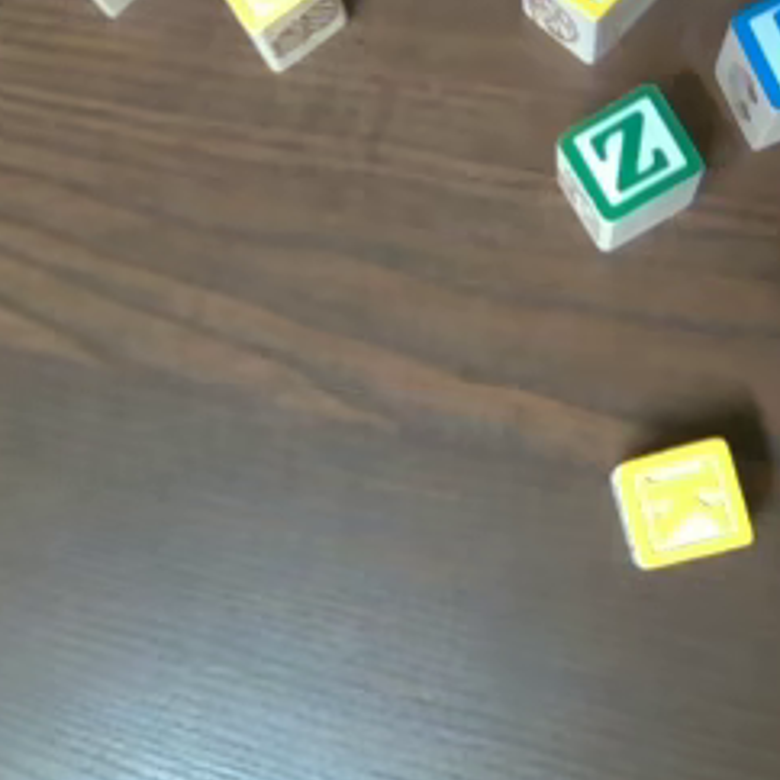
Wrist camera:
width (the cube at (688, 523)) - 3.1 centimeters
